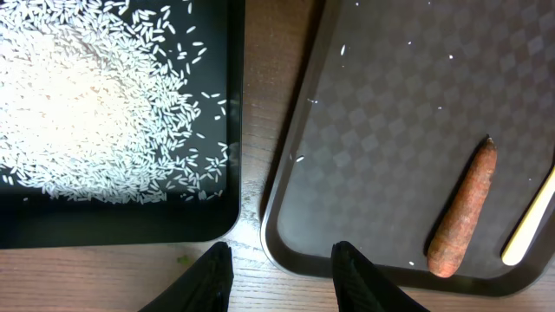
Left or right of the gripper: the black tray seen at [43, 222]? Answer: left
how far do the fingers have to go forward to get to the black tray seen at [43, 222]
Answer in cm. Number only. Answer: 8.1
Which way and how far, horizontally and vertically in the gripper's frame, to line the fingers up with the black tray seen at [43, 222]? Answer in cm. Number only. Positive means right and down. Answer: (-16.2, 5.3)
